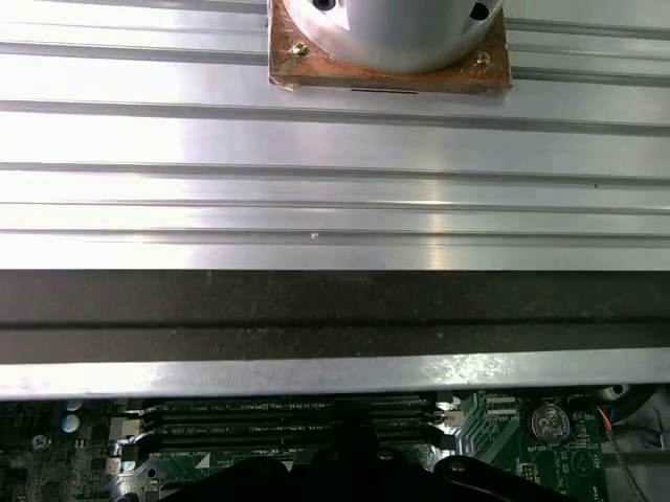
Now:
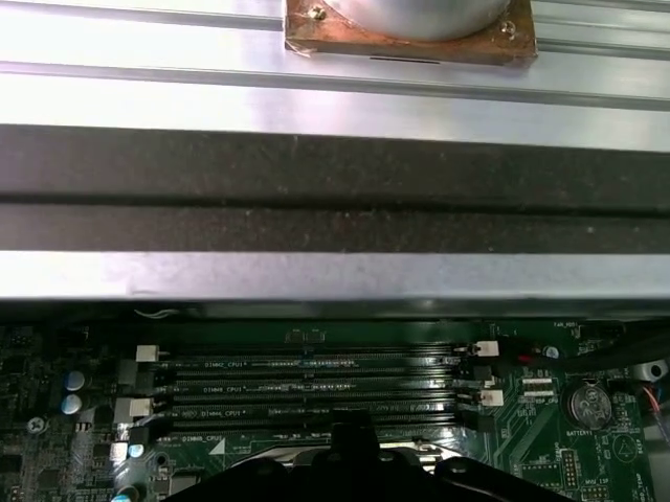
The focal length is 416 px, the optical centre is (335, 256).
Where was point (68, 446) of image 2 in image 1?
[68, 460]
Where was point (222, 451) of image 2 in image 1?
[207, 465]
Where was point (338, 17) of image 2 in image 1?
[320, 52]
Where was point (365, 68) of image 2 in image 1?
[347, 99]
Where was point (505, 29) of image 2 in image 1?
[480, 60]
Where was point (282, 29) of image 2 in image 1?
[266, 65]
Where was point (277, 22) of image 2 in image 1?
[260, 57]
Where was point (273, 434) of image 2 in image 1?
[254, 450]
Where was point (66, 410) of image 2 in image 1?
[66, 428]
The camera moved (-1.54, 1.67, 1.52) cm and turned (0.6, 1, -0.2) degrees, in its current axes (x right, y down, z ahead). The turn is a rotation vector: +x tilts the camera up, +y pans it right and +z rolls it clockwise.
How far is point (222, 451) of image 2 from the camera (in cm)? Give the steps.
Same point in image 1: (207, 465)
Lens distortion: small
Corrected for the turn = (207, 465) rotated by (-0.6, -1, 0.2) degrees = (198, 471)
Parallax in x = 198 - 222 = -24 px
Pixels from centre = 198 - 335 = -137 px
Depth = (focal length * move right - pixels from centre * move ahead) / parallax = (416 * (-1.54) - (-137) * 1.52) / (-24) = (-640.64 - (-208.24)) / (-24) = -432.4 / (-24) = 18.0 cm
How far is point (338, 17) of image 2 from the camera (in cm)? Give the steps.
Same point in image 1: (320, 52)
Lens distortion: small
Corrected for the turn = (320, 52) rotated by (-0.6, -1, 0.2) degrees = (314, 57)
Parallax in y = 57 - 17 = 40 px
Pixels from centre = 57 - 256 = -199 px
Depth = (focal length * move down - pixels from centre * move ahead) / parallax = (416 * 1.67 - (-199) * 1.52) / 40 = (694.72 - (-302.48)) / 40 = 997.2 / 40 = 24.9 cm
